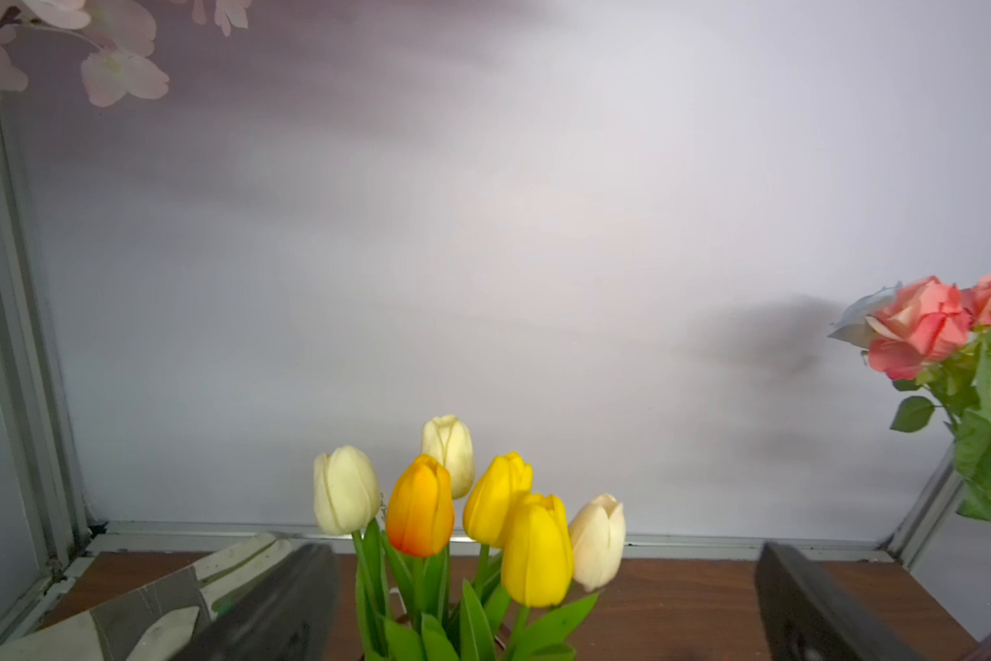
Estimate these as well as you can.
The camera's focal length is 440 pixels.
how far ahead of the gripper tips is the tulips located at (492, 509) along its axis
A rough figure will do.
around 9 cm
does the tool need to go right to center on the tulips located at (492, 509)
no
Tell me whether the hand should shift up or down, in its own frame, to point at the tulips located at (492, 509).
down
